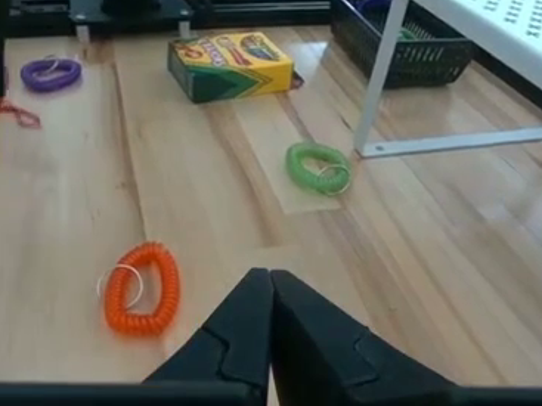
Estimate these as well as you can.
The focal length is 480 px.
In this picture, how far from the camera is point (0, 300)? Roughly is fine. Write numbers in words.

Twenty-four centimetres.

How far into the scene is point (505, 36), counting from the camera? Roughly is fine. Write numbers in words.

Twenty-three centimetres.

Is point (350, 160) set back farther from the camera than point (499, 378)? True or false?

True.

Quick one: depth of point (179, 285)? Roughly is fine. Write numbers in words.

Twenty-six centimetres.

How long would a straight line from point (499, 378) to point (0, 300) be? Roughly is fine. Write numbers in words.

Twenty-six centimetres.

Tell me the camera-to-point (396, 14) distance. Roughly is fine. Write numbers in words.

Thirty-one centimetres.

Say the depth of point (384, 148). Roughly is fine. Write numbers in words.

Thirty-nine centimetres.

